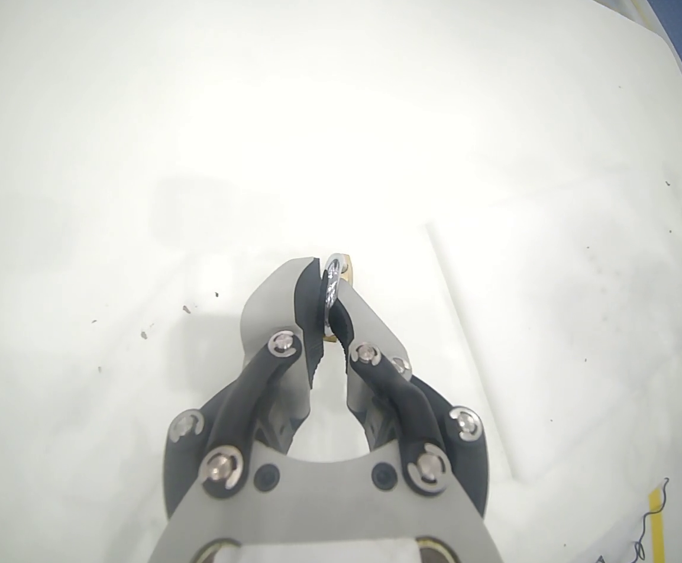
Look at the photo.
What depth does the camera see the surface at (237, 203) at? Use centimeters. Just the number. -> 16.6
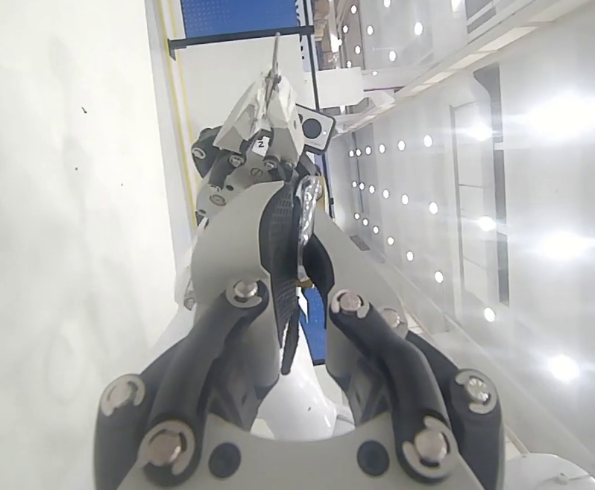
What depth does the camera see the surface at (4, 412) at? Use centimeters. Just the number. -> 24.5
